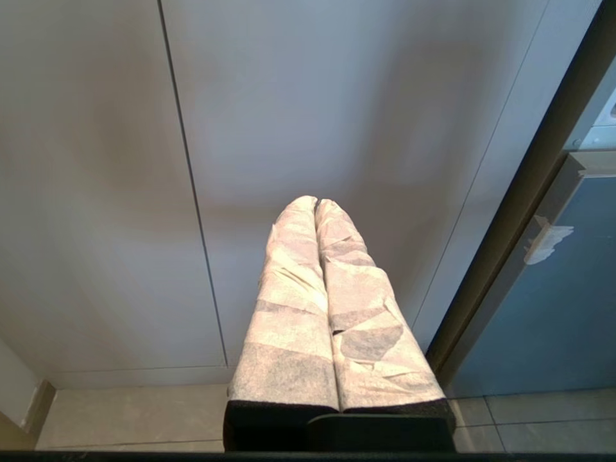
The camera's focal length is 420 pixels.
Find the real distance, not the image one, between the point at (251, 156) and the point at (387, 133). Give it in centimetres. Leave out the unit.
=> 20
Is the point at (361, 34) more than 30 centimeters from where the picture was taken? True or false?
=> true
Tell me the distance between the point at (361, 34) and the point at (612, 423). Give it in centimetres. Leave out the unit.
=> 124
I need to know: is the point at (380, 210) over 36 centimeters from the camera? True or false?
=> true
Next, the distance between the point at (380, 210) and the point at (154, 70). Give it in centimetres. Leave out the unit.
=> 42
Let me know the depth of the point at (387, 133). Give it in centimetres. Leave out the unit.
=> 62
